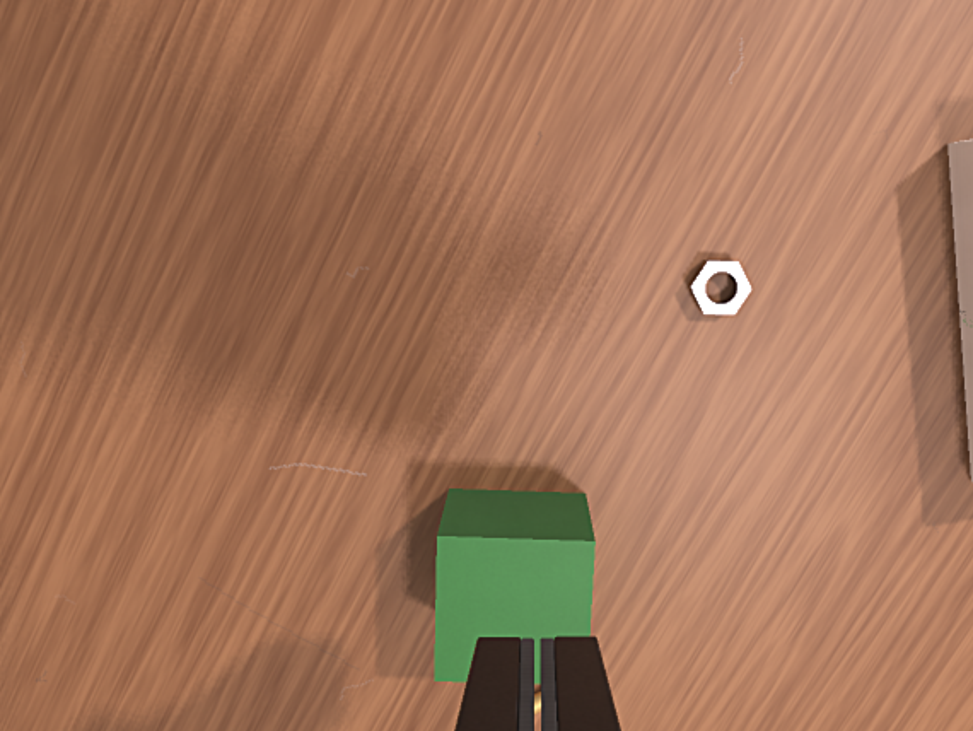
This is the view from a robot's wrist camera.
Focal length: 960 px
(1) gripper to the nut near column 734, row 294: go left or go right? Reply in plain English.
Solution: In this image, the nut near column 734, row 294 sits on the gripper's right.
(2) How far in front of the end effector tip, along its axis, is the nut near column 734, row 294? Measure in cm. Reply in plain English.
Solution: Along the tool axis, the nut near column 734, row 294 sits beyond the tool tip by 10.6 cm.
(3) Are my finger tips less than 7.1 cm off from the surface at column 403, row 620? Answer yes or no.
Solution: no
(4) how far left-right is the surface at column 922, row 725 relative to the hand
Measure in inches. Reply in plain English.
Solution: Relative to the jaws, the side-to-side position of the surface at column 922, row 725 is 4.3 in to the right.
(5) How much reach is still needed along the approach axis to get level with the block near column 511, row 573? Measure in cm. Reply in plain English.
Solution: Only counting the approach direction, the block near column 511, row 573 is forward of the fingertip plane by 7.3 cm.
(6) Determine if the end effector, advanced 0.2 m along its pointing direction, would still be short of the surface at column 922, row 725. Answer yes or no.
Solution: no
